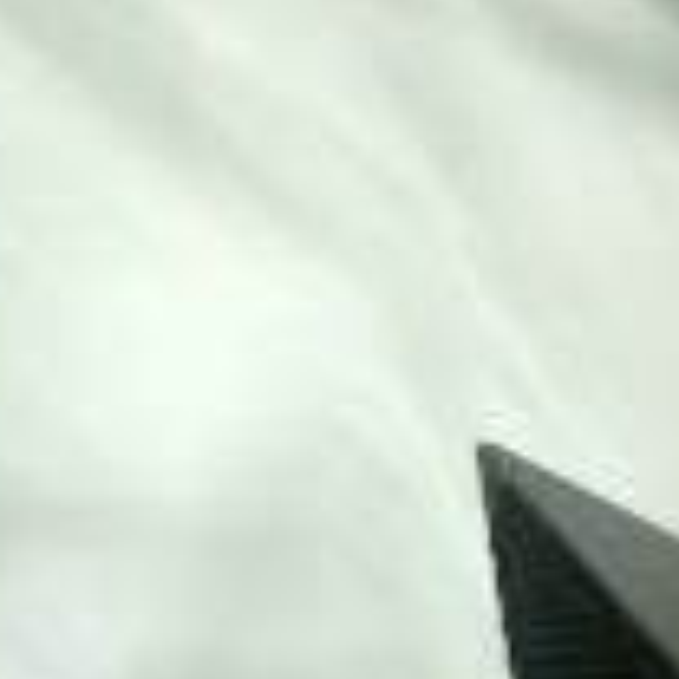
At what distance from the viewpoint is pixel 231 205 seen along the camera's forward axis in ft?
1.27

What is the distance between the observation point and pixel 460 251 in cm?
39.7

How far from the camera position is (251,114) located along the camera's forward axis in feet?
1.25

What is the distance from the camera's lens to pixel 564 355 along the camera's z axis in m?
0.41

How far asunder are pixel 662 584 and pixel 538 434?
256 mm

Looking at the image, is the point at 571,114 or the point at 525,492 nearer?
the point at 525,492

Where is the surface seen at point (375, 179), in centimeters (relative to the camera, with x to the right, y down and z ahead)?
(0.9, -4.1, 39.0)

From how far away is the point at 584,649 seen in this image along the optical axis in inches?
6.61

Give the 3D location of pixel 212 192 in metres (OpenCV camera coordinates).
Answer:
(-0.033, -0.038, 0.387)

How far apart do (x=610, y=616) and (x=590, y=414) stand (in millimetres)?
255

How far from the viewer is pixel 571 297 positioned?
1.322 feet

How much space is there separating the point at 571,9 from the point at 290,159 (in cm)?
7.9

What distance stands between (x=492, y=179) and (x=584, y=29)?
0.04 metres

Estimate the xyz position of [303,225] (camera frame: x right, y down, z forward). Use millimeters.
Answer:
(-9, -30, 391)

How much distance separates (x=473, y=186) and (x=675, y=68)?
5.7 centimetres

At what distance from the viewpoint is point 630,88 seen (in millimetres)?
389

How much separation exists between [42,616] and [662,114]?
8.33 inches

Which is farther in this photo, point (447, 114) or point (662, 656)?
point (447, 114)

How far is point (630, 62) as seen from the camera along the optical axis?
0.39 m

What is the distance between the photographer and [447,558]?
419 millimetres
